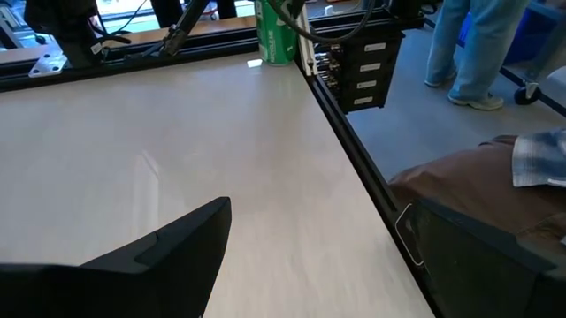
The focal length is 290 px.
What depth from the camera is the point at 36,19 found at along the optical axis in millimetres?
421

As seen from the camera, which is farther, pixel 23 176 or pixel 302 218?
pixel 23 176

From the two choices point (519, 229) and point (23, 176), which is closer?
point (519, 229)

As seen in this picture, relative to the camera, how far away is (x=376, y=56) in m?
0.596

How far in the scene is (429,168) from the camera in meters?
0.345

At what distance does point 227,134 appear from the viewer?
0.383 meters

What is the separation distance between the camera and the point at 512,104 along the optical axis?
5.120 ft

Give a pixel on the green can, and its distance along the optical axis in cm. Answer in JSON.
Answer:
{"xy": [274, 31], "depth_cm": 45.2}

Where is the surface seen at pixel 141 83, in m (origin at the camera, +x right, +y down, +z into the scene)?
(-0.241, -0.131, 0.473)

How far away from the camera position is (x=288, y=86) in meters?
0.452

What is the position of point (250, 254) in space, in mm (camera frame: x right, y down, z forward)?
(-33, 88, 271)

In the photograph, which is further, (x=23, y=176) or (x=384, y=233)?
(x=23, y=176)

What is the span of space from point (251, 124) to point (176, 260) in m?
0.335

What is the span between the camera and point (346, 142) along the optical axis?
367 mm

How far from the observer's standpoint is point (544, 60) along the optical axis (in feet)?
5.106

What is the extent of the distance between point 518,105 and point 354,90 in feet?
4.770

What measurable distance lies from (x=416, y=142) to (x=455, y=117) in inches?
12.67

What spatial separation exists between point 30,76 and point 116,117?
197 mm
